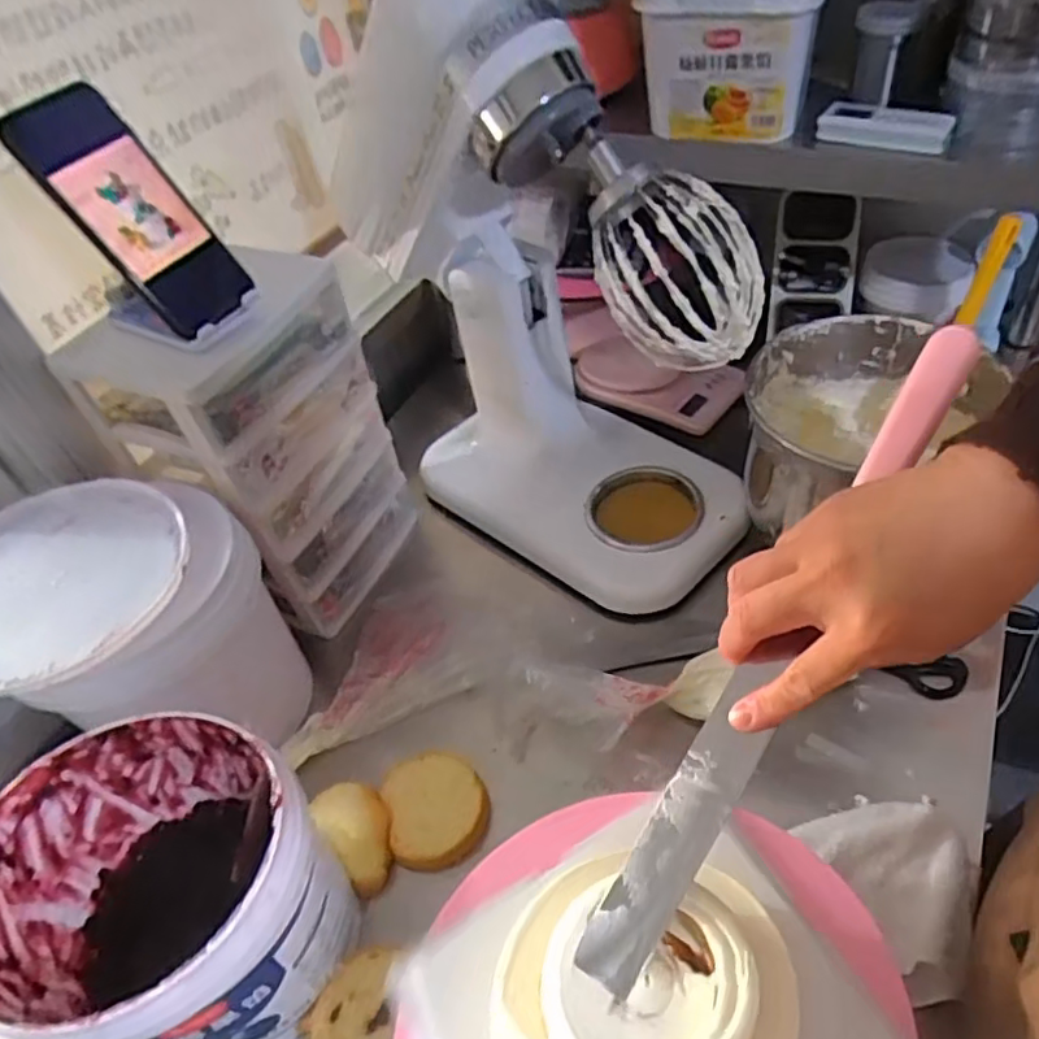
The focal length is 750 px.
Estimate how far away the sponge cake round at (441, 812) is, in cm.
64.6
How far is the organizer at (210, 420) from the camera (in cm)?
73.0
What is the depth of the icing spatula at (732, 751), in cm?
36.2
